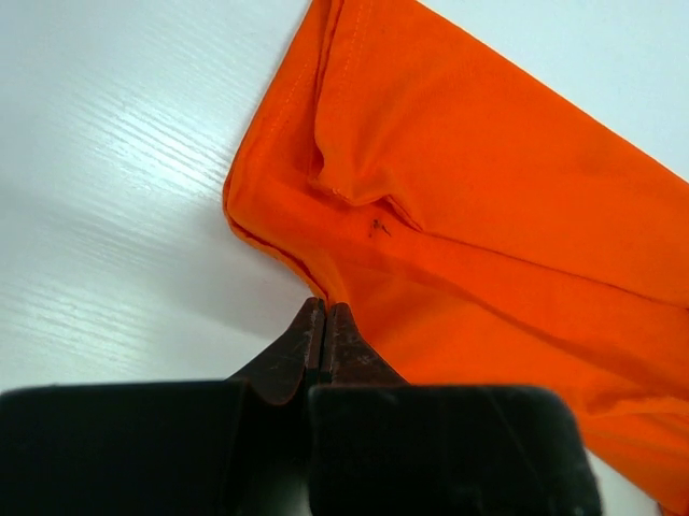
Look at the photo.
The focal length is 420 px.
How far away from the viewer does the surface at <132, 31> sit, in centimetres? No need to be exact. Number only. 21
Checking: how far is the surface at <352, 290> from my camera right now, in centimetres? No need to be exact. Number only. 25
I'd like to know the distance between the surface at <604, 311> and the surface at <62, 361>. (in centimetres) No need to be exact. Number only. 37
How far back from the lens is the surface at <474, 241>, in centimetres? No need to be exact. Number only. 28
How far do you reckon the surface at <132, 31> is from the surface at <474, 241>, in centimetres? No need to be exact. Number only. 23
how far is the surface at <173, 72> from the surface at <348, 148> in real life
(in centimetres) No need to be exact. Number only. 10
